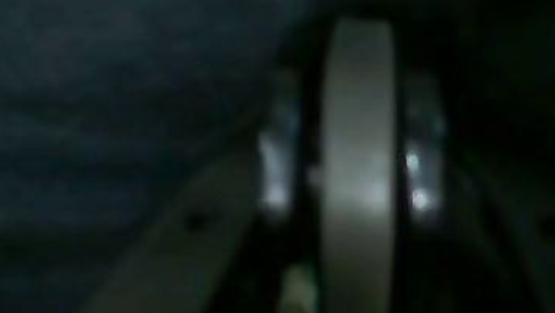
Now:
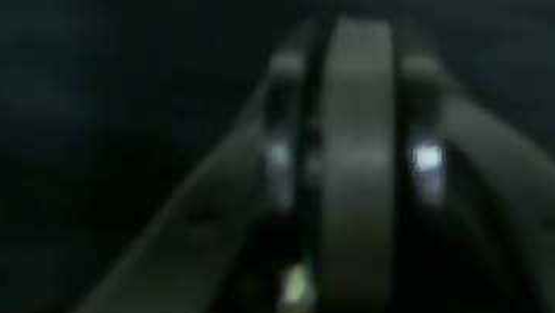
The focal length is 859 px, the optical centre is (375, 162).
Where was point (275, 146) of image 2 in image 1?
on the gripper
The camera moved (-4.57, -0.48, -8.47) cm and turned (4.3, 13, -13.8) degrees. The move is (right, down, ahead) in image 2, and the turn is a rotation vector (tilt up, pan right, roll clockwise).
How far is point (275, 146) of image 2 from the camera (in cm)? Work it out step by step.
In image 1: it moves with the camera, so can't triangulate
Estimated depth ≈ 9.6 cm
